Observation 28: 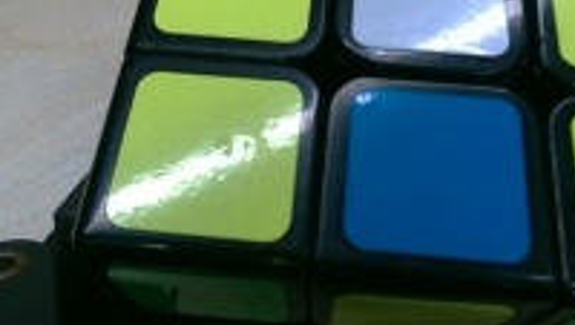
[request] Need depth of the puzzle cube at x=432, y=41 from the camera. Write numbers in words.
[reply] two inches
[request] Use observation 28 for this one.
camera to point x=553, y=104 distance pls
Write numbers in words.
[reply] two inches
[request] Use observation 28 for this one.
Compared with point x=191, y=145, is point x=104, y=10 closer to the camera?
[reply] nope
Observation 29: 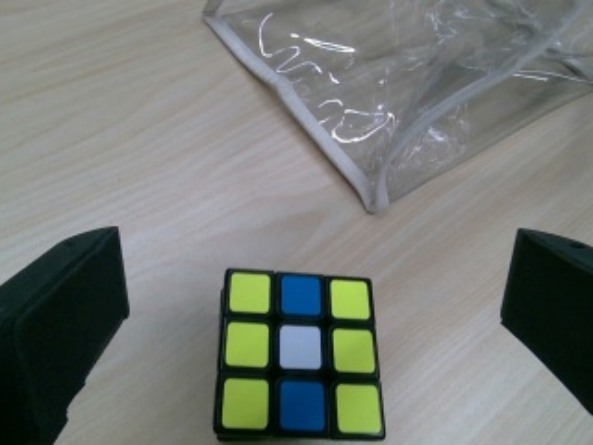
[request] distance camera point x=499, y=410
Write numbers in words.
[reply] eight inches
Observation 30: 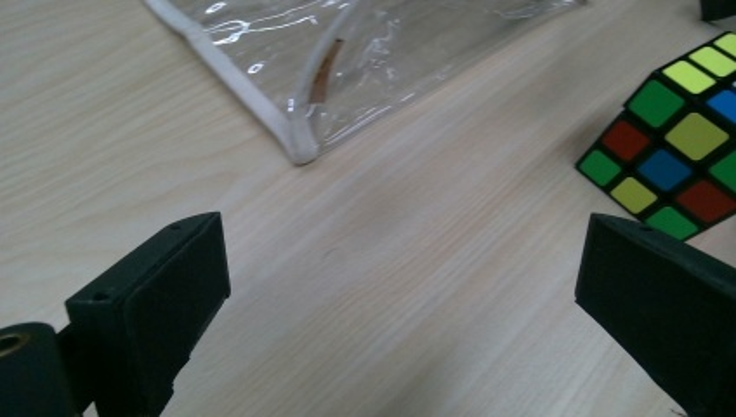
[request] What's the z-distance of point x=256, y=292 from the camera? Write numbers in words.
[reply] six inches
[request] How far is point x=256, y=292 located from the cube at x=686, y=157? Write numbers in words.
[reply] seven inches
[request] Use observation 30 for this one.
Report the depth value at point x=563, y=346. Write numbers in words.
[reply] six inches
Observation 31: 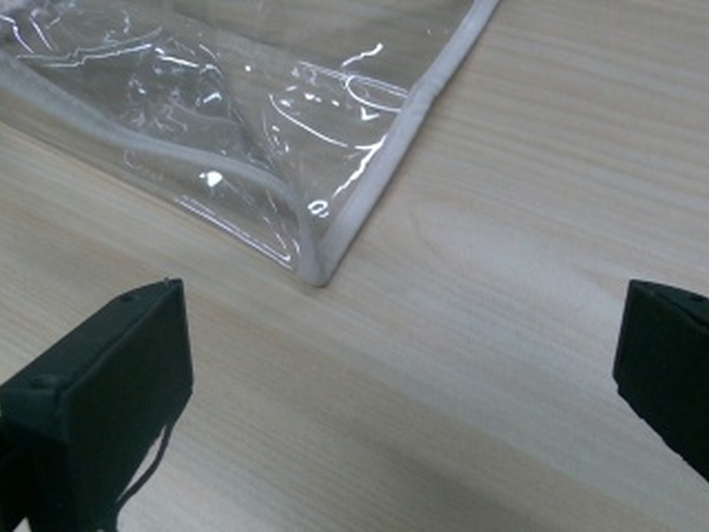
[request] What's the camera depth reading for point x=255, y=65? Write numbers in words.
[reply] nine inches
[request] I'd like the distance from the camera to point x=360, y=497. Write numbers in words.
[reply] six inches
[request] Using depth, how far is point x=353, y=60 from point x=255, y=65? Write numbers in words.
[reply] two inches
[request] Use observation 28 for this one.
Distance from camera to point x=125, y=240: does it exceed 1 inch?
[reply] yep
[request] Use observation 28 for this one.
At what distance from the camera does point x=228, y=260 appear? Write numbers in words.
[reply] two inches
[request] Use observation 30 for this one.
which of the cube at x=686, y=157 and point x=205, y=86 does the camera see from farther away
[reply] point x=205, y=86
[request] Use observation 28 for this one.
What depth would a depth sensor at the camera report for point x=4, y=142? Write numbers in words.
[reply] five inches
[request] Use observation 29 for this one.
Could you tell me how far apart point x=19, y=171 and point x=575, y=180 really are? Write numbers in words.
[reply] fourteen inches
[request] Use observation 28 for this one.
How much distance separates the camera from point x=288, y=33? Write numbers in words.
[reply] two inches
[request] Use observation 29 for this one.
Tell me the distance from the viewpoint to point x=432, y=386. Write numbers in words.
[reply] eight inches
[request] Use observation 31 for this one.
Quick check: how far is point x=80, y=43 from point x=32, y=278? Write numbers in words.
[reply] five inches
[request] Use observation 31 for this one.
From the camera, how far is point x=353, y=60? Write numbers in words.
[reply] nine inches
